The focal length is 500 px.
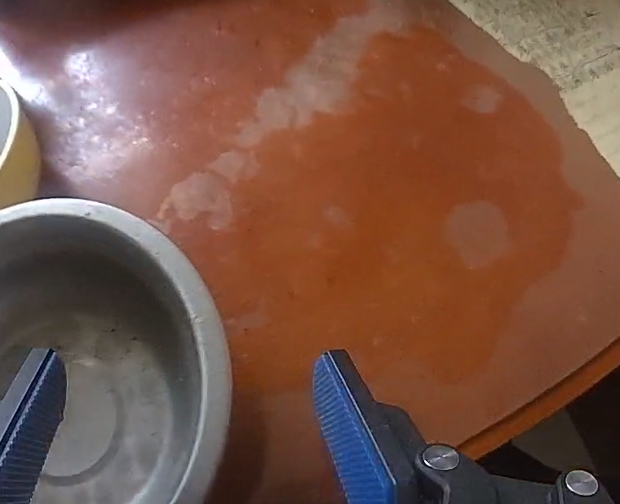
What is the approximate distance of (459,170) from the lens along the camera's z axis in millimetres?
218

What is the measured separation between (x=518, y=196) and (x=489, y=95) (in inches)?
2.42

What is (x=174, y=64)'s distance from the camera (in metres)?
0.27

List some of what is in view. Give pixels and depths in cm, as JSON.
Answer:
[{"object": "paper", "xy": [612, 77], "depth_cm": 24.2}, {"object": "steel bowl", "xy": [122, 322], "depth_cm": 18.5}]

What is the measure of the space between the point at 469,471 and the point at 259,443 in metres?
0.10

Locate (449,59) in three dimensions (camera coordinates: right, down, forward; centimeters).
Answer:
(7.9, -10.1, 25.3)

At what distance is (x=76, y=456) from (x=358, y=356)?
0.367 feet

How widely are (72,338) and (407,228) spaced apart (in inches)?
5.67

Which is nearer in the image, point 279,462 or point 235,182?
point 279,462

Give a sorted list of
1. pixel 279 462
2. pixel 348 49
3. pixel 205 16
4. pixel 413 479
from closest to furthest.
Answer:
pixel 413 479 < pixel 279 462 < pixel 348 49 < pixel 205 16

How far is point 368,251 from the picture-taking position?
20.2cm

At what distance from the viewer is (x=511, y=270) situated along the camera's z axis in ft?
0.64

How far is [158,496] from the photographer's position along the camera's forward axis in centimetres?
15.3

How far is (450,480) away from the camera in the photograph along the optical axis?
0.07m

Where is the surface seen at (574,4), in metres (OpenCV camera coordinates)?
(0.188, -0.157, 0.276)

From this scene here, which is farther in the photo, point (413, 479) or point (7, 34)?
point (7, 34)

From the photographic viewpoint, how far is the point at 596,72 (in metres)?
0.24

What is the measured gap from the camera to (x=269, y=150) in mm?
229
